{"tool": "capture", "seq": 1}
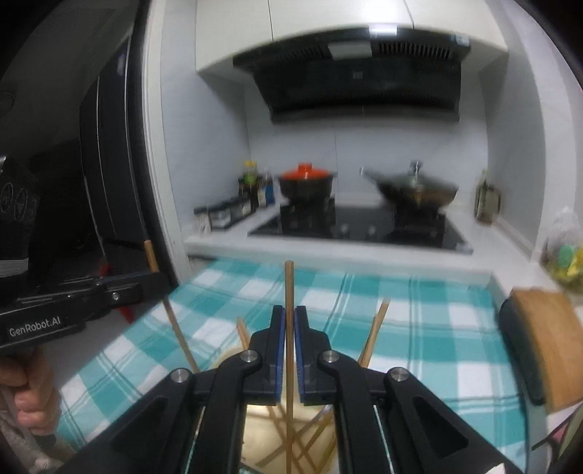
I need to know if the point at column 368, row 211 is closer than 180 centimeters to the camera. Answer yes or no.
yes
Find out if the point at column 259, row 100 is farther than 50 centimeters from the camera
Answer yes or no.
yes
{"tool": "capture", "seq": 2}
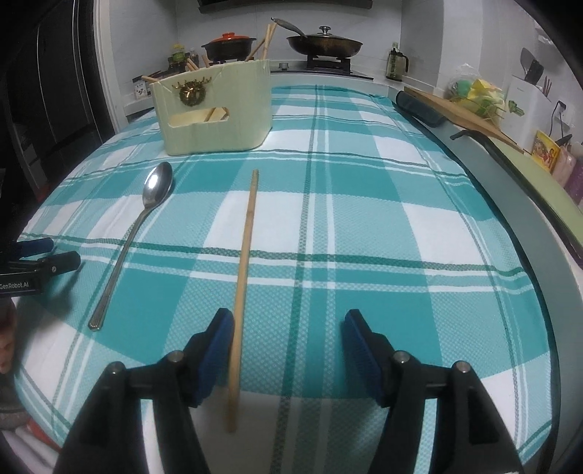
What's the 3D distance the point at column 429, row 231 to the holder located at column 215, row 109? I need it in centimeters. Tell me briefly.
29.5 centimeters
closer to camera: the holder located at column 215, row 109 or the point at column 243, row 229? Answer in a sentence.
The point at column 243, row 229 is in front.
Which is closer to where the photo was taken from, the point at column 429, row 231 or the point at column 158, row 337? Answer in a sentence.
It looks like the point at column 158, row 337 is nearer.
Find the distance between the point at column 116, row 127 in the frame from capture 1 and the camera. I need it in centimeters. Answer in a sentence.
I'd estimate 65.4 centimeters.
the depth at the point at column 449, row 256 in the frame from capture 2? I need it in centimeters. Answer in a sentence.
It's roughly 15.7 centimeters from the lens.
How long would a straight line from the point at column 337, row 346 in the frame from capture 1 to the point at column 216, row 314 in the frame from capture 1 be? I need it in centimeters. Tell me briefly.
Approximately 28.2 centimeters.
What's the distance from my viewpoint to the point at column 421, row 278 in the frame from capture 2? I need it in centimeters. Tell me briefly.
14.6 centimeters, roughly.
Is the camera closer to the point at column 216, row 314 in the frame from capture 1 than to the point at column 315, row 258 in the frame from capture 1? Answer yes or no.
yes
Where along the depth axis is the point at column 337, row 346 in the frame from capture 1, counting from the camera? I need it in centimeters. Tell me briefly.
Roughly 37.2 centimeters.
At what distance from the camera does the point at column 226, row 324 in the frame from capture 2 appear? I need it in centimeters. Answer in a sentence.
It's roughly 10.6 centimeters from the lens.
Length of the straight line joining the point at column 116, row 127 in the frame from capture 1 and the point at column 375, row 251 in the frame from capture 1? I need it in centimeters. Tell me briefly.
About 114.1 centimeters, straight-line.
